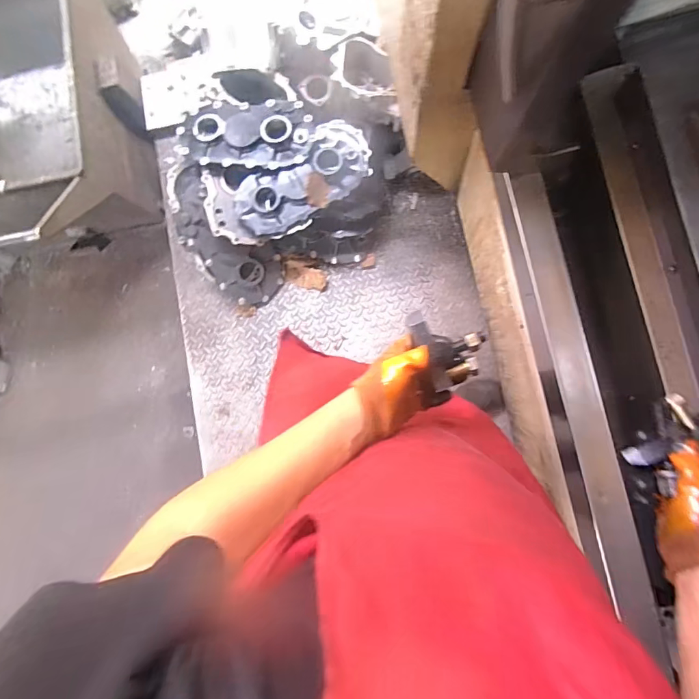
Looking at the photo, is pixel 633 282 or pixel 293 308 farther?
pixel 293 308

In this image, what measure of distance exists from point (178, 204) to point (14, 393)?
128.4 centimetres

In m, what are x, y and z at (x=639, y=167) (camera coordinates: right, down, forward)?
(0.553, -0.348, 0.790)

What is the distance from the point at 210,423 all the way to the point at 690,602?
1.336 m

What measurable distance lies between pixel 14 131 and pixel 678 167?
2179 millimetres

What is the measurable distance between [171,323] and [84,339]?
1.270ft

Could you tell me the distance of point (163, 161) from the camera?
1.513 m

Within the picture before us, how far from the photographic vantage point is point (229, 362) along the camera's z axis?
1.518 metres

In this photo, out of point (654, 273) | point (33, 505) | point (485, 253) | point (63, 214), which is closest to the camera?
point (654, 273)

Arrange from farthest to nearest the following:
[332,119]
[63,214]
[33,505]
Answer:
[33,505]
[332,119]
[63,214]

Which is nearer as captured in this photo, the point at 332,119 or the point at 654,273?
the point at 654,273

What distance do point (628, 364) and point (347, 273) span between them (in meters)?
0.864

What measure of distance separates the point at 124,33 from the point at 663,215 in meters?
2.403

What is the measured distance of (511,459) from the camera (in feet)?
1.964

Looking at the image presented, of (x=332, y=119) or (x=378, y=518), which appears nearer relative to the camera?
(x=378, y=518)

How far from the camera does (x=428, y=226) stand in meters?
1.445

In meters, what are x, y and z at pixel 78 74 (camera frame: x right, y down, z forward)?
(-0.842, -0.864, 1.369)

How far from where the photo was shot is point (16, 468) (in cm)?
199.8

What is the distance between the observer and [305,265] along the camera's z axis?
147.6cm

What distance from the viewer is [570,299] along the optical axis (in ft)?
2.613

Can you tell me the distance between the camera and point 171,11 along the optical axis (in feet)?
6.551

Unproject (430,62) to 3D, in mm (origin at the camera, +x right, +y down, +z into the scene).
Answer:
(137, -480, 698)

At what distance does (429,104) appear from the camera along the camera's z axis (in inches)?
32.76
